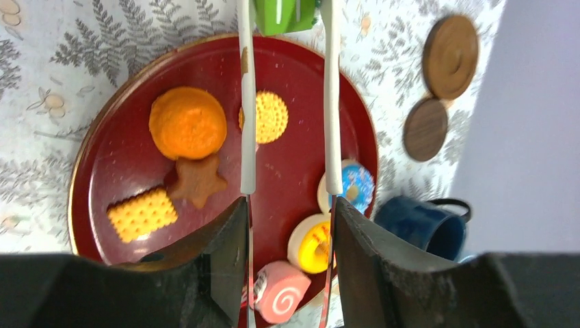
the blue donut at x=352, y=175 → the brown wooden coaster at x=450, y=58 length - 22.5 cm
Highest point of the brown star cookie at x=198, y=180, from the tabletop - 2.4 cm
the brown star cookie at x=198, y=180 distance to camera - 24.8 cm
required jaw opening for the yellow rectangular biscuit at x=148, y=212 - 3.3 cm
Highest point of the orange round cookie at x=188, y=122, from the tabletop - 3.0 cm
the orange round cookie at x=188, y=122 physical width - 5.9 cm
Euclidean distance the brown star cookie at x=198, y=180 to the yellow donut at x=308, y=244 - 13.9 cm
